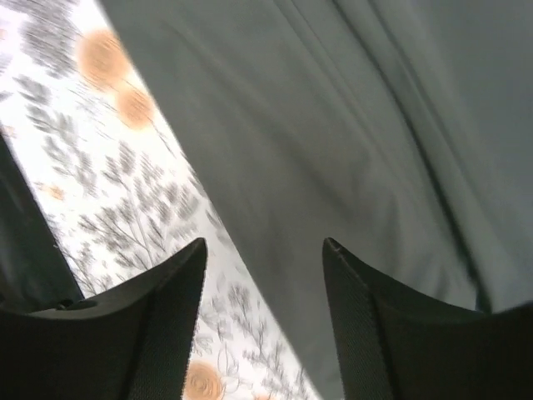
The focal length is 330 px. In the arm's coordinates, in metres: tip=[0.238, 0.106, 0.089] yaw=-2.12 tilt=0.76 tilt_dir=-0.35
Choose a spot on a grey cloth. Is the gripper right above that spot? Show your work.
Grey cloth: pixel (304, 107)
Where the gripper would land: (286, 216)
Offset right in the picture: about 0.011 m
Offset up in the picture: about 0.071 m
Picture right, in the arm's axes = (cos(yaw), sin(yaw)) = (cos(-2.12), sin(-2.12)) = (-0.522, -0.853)
Picture up, in the arm's axes = (-sin(yaw), cos(yaw)) = (0.853, -0.522)
Move = offset right * picture right + offset up * picture up = 0.011 * (-0.522, -0.853) + 0.071 * (0.853, -0.522) = (0.055, -0.046) m
Goal = tip + move = (0.238, 0.106) + (0.055, -0.046) = (0.293, 0.060) m
Distance to move = sqrt(0.055^2 + (-0.046)^2) = 0.072 m
Lined up (within 0.02 m)? 0.072 >= 0.02, so no
